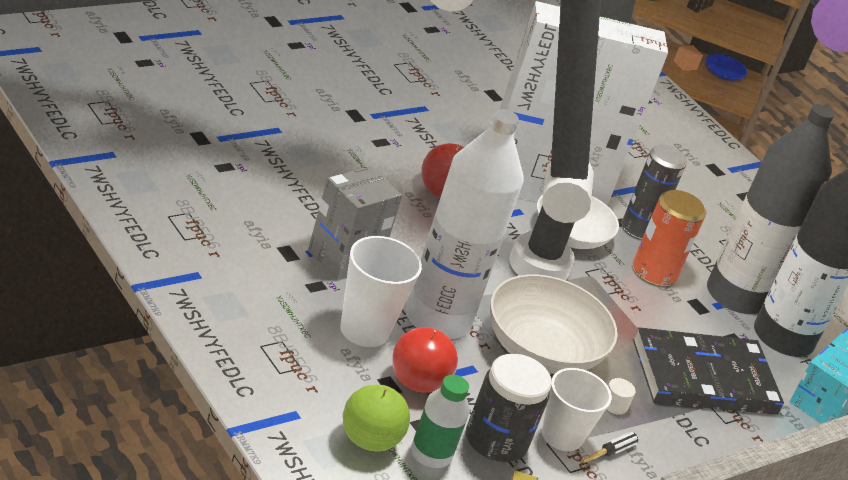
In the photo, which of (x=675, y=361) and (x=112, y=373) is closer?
(x=675, y=361)

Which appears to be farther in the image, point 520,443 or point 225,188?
point 225,188

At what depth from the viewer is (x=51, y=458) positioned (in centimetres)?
273.1

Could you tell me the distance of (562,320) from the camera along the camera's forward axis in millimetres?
2147

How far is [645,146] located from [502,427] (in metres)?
0.799

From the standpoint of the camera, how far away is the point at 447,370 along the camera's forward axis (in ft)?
6.413

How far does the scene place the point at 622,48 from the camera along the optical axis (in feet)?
7.252

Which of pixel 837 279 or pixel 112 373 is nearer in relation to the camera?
pixel 837 279

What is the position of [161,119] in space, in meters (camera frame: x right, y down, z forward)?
(-0.362, -0.166, 2.296)

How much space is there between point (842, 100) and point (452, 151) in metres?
2.387

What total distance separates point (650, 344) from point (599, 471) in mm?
241

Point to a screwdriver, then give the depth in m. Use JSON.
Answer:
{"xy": [614, 446], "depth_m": 1.977}

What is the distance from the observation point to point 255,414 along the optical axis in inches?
74.43

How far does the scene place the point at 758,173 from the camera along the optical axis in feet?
7.198

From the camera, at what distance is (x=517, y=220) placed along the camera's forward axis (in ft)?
7.610

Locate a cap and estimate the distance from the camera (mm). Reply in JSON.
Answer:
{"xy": [620, 395], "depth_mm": 2030}

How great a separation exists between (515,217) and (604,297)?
18.4cm

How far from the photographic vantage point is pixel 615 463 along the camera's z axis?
1.977 meters

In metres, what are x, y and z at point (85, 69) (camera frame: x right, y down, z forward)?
(-0.477, -0.240, 2.345)
